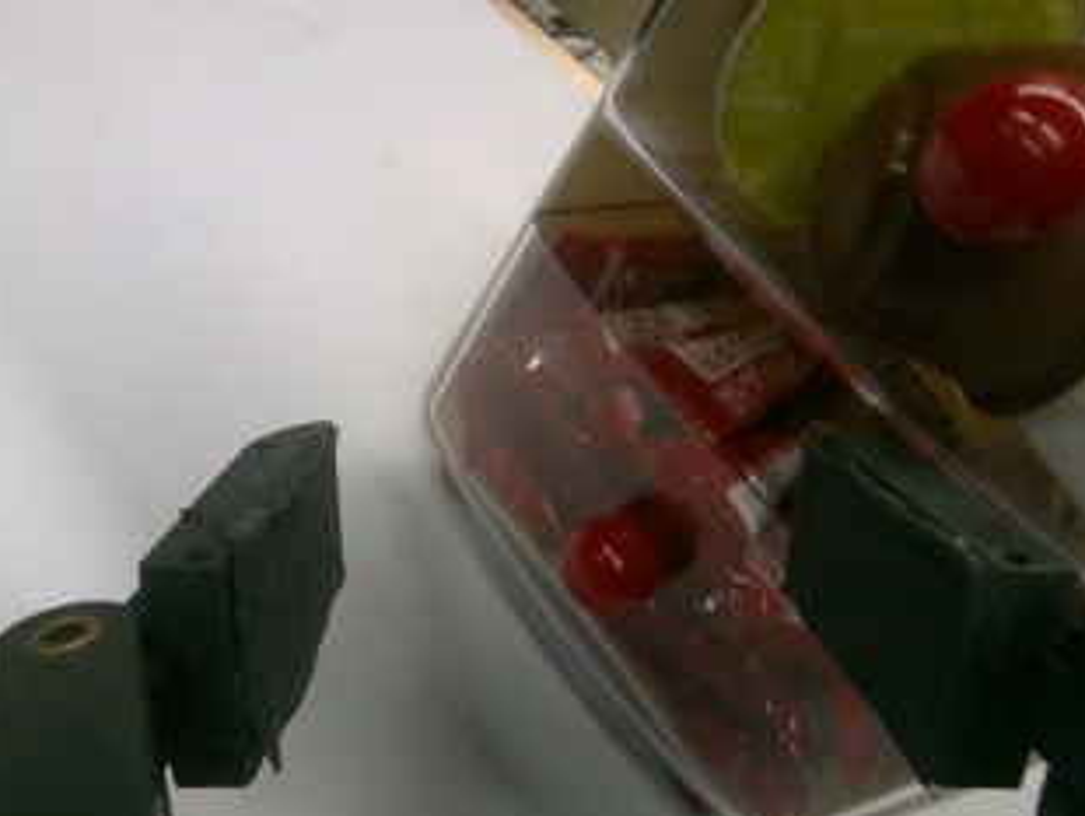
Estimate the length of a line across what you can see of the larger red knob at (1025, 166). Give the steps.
Physical size ≈ 1.7 cm
Opposite edges: (959, 100), (1076, 217)
Apparent size = sqrt((1076 - 959)^2 + (217 - 100)^2) = 165 px
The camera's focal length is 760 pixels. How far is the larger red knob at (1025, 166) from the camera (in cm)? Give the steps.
Depth = focal length * physical size / apparent size = 760 * 1.7 / 165 = 7.8 cm
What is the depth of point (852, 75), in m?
0.112
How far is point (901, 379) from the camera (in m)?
0.110
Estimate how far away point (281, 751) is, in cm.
14.1
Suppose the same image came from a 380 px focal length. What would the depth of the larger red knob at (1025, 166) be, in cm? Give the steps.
Depth = focal length * physical size / apparent size = 380 * 1.7 / 165 = 3.9 cm
